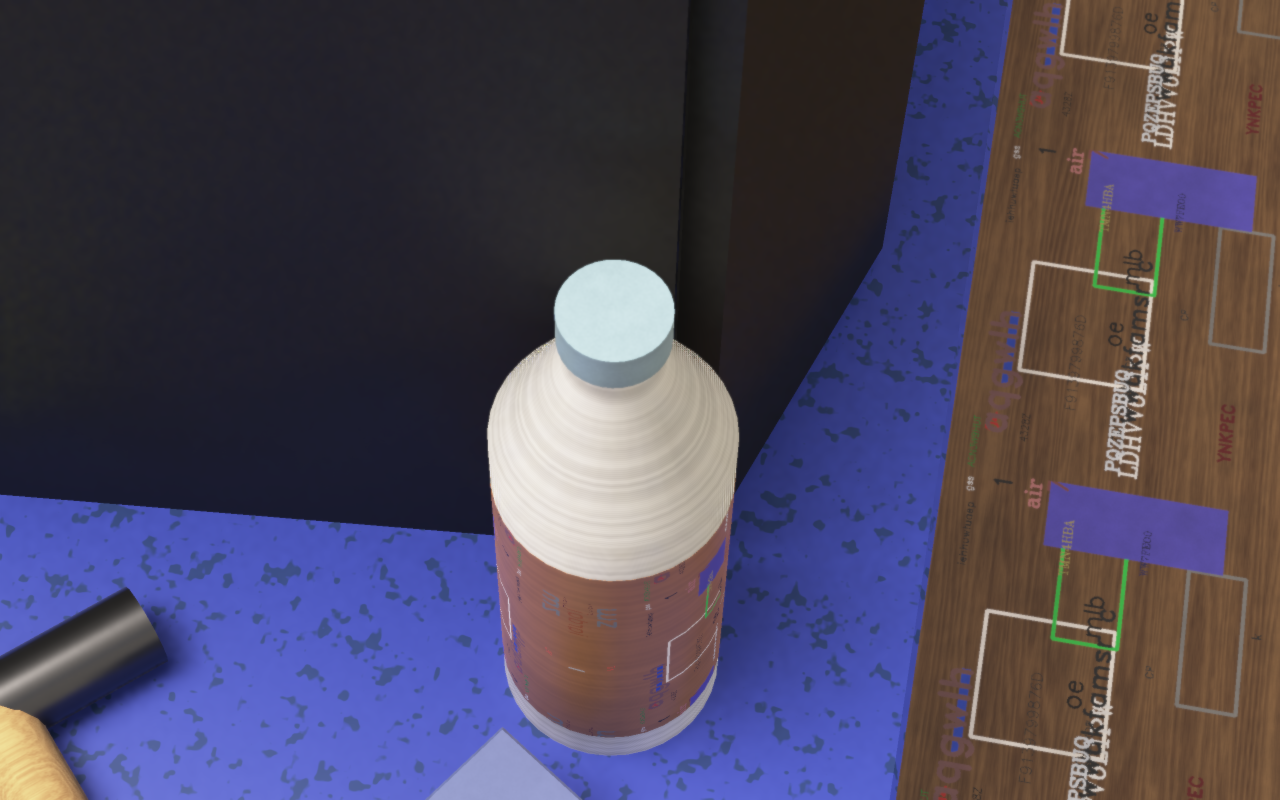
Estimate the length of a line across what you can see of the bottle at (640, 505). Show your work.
True span ≈ 6.6 cm
Edge pixels: (493, 515), (732, 500)
Span in pixels = sqrt((732 - 493)^2 + (515 - 500)^2) = 239 px
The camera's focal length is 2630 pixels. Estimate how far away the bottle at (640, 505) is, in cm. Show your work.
Depth = focal length * true span / span in pixels = 2630 * 6.6 / 239 = 72.6 cm
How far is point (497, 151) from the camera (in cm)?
67.0
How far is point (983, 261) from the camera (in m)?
1.814
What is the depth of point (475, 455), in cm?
81.3
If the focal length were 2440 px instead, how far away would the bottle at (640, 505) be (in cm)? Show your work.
Depth = focal length * true span / span in pixels = 2440 * 6.6 / 239 = 67.4 cm
